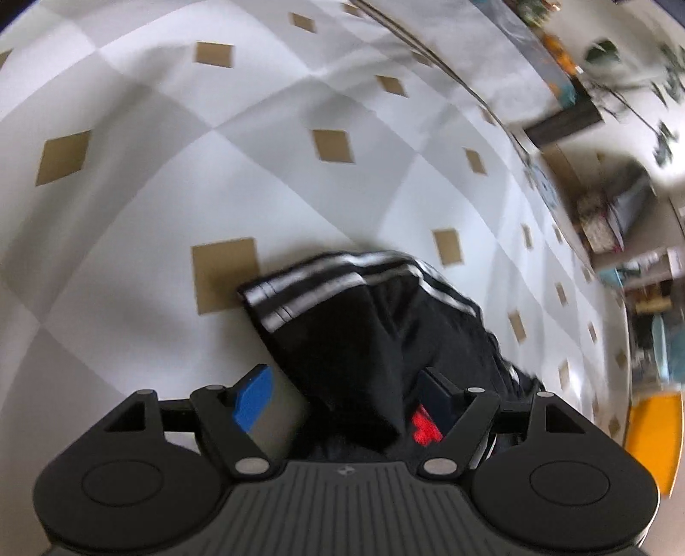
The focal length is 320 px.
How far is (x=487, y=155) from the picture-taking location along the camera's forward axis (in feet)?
1.532

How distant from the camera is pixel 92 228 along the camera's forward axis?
0.154 meters

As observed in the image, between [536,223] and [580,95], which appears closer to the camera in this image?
[536,223]

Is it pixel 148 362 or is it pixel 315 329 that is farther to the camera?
pixel 315 329

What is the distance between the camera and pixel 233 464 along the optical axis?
0.194 feet

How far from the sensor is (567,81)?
2.874ft

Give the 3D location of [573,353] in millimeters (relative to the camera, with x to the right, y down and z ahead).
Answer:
(438, 135, 482)

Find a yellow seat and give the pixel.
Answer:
(656, 441)

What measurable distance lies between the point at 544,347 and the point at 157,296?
511 mm

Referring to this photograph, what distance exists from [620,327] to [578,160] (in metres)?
1.261

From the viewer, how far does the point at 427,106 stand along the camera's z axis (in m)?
0.419

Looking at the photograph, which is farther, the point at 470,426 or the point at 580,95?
the point at 580,95

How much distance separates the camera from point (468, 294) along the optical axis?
346 mm

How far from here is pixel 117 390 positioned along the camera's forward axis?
0.453ft

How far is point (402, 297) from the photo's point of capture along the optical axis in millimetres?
244

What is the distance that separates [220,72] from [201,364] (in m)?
0.268

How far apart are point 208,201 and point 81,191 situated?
0.095 meters

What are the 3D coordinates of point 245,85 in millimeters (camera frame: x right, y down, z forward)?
(-94, -190, 264)
